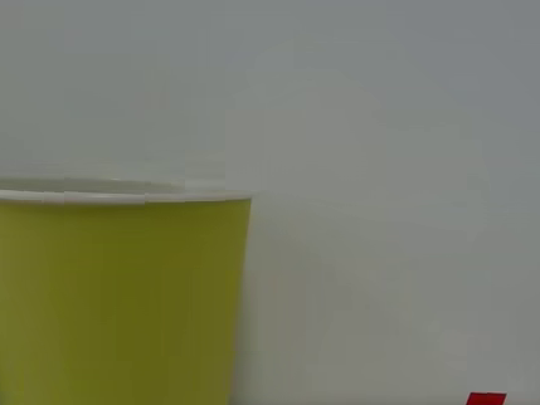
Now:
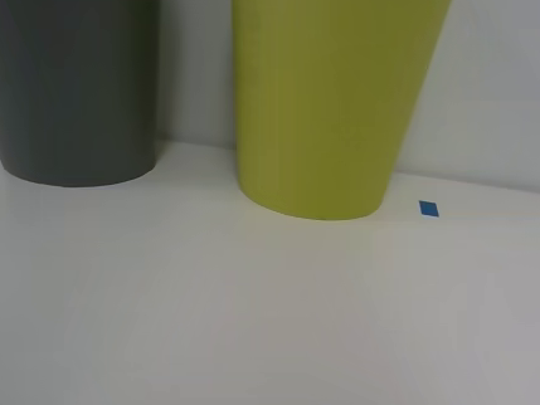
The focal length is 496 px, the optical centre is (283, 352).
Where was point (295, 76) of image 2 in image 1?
[43, 377]
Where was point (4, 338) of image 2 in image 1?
out of view
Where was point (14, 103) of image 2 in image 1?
out of view
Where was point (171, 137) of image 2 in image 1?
out of view
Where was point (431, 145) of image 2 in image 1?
[278, 380]
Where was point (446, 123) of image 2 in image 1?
[289, 357]
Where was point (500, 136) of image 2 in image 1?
[353, 361]
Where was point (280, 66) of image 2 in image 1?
[21, 366]
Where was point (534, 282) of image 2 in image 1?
out of view
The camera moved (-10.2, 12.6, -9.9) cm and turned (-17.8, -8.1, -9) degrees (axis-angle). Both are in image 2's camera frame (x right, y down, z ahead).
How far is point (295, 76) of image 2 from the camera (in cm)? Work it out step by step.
Same point in image 1: (43, 377)
Lens distortion: small
Corrected for the turn = (43, 377) rotated by (17.8, 8.1, 9) degrees = (128, 191)
Shift in x = 128 − 295 = -167 px
Pixels from centre = 128 − 283 = -155 px
Depth = (focal length × move right − pixels from centre × move ahead) ÷ shift = (496 × (-10.2) − (-155) × (-9.9)) ÷ (-167) = (-5059.2 − 1534.5) ÷ (-167) = -6593.7 ÷ (-167) = 39.5 cm
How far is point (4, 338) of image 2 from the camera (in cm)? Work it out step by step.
Same point in image 1: out of view, so can't triangulate
Depth by eye ≈ 30.1 cm
